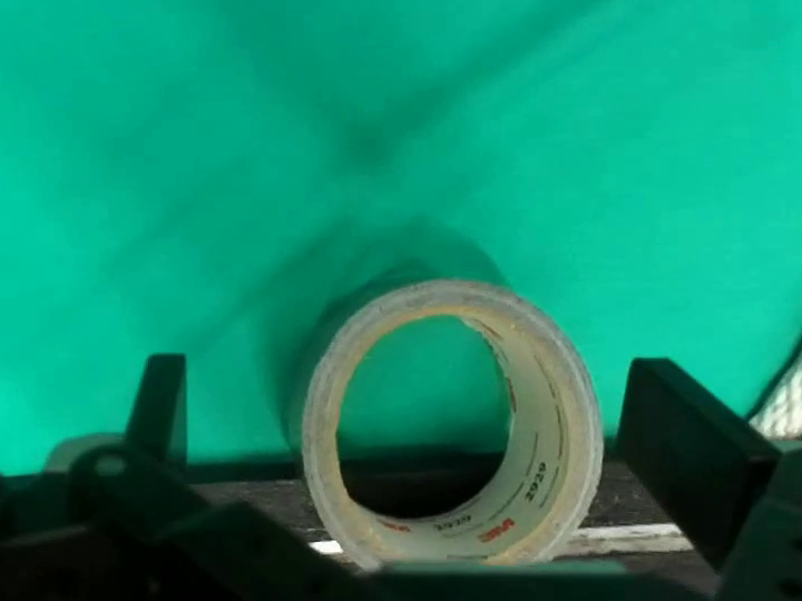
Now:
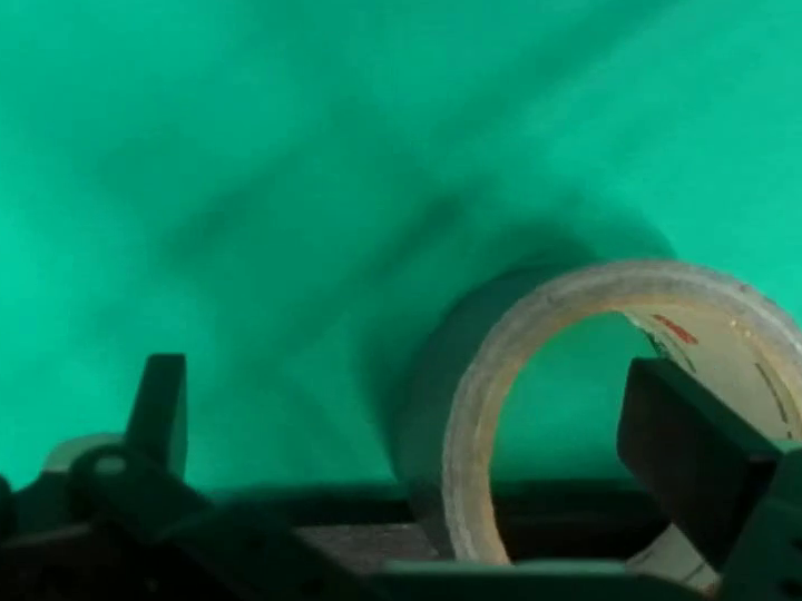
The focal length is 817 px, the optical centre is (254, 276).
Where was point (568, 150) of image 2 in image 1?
[413, 191]
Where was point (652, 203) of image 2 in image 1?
[479, 231]
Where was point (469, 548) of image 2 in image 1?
[321, 493]
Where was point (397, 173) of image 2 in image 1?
[282, 208]
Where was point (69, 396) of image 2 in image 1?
[28, 383]
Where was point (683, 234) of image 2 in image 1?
[504, 254]
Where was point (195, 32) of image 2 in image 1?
[123, 102]
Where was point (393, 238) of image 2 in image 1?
[281, 258]
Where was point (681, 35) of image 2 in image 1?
[495, 104]
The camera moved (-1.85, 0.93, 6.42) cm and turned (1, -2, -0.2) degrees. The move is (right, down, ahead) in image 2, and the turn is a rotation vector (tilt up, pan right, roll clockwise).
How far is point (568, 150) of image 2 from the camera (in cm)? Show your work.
Match in image 1: (413, 191)
Lens distortion: small
Corrected for the turn = (413, 191) rotated by (-1, 2, 0.2) degrees = (443, 205)
Shift in x = 443 - 568 = -125 px
Pixels from centre = 443 - 254 = 189 px
Depth = (focal length × move right - pixels from centre × move ahead) / shift = (817 × (-1.85) - 189 × 6.42) / (-125) = (-1511.45 - 1213.38) / (-125) = -2724.83 / (-125) = 21.8 cm
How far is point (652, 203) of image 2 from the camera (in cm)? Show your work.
Match in image 1: (479, 231)
Lens distortion: small
Corrected for the turn = (479, 231) rotated by (-1, 2, 0.2) degrees = (510, 246)
Shift in x = 510 - 652 = -142 px
Pixels from centre = 510 - 254 = 256 px
Depth = (focal length × move right - pixels from centre × move ahead) / shift = (817 × (-1.85) - 256 × 6.42) / (-142) = (-1511.45 - 1643.52) / (-142) = -3154.97 / (-142) = 22.2 cm
